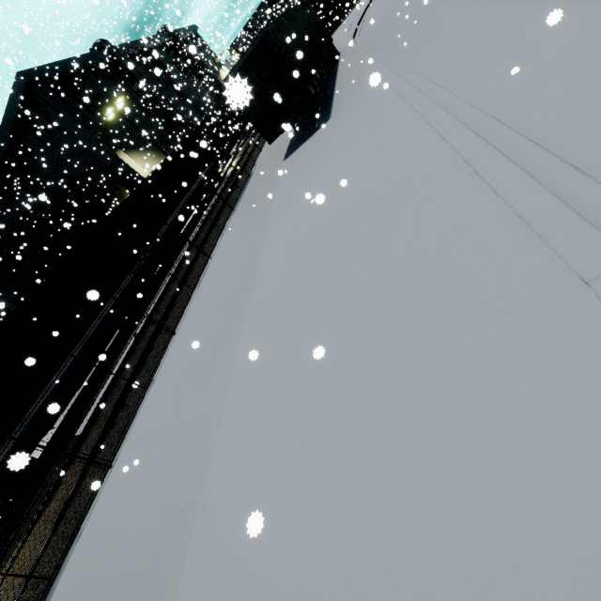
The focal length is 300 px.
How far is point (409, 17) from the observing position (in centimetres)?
1428

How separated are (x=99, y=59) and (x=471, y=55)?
3913 cm

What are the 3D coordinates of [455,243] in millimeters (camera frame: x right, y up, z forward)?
(1946, 711, 3762)

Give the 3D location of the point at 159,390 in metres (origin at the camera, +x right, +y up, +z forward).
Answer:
(-3.91, -2.48, 8.31)

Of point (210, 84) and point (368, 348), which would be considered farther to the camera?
point (210, 84)

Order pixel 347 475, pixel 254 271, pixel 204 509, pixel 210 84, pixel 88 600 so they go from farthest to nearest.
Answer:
pixel 210 84 > pixel 254 271 > pixel 88 600 > pixel 204 509 > pixel 347 475

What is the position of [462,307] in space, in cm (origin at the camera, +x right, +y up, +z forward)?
(172, -7, 320)

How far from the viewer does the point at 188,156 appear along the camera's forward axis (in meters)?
23.7

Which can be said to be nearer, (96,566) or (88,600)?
(88,600)

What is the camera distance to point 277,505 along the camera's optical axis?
333 cm

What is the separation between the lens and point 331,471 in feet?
10.2

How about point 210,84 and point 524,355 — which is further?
point 210,84

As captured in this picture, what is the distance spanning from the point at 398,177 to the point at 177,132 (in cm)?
3909

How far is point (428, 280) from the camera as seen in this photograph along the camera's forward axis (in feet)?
12.2

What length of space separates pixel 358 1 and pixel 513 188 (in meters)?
49.2

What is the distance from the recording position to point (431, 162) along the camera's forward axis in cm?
522

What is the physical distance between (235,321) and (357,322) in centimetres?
479

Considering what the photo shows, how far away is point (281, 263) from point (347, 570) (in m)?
5.69

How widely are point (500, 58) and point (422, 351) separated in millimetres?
6930

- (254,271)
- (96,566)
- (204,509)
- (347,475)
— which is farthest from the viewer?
(254,271)

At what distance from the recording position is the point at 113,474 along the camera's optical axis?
7191 mm

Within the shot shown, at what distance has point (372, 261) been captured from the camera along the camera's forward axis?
4.73 metres

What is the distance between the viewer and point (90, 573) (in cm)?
550
